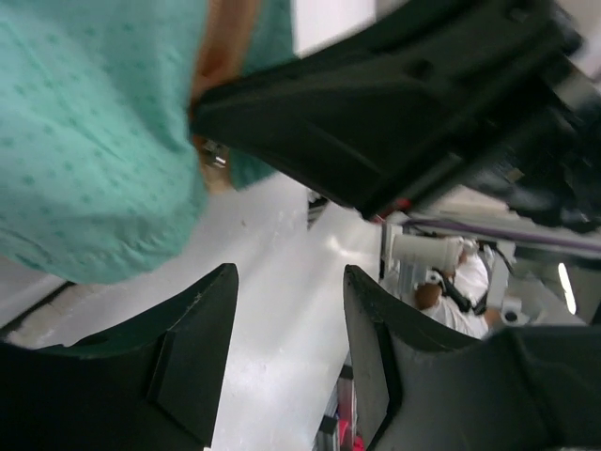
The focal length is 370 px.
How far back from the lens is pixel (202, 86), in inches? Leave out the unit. 5.4
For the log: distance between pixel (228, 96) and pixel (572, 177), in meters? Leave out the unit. 0.170
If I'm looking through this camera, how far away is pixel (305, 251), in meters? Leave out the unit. 0.418
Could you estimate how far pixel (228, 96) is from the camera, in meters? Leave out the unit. 0.135
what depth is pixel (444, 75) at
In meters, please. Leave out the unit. 0.128
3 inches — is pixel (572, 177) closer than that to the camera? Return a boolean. False
